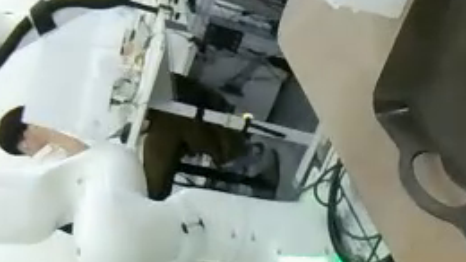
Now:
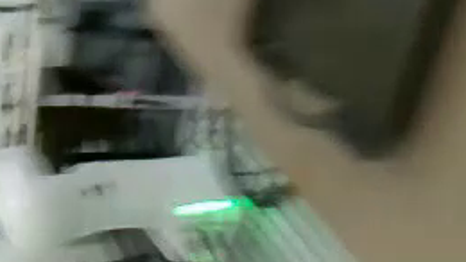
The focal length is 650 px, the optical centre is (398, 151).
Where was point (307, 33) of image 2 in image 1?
[448, 106]
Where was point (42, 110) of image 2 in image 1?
[150, 112]
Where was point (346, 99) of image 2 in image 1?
out of view
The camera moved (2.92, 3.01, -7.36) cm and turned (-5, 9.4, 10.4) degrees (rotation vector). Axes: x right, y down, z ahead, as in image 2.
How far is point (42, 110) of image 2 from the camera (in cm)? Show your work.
In image 1: (150, 112)
Lens distortion: too large to triangulate
Depth ≈ 272.6 cm
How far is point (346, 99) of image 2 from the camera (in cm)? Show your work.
In image 1: out of view, so can't triangulate
Depth ≈ 57.8 cm
